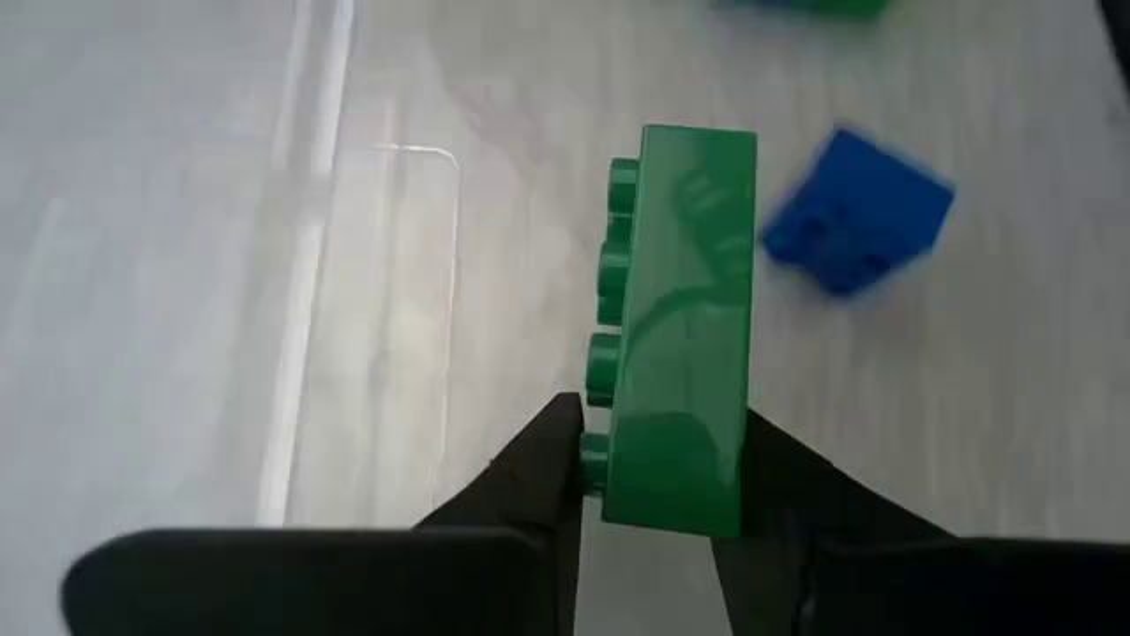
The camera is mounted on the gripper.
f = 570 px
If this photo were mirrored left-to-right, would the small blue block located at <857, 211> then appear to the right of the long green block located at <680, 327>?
no

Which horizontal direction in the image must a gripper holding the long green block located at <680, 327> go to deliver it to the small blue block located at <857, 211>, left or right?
right

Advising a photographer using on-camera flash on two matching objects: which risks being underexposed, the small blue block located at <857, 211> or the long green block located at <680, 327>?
the small blue block

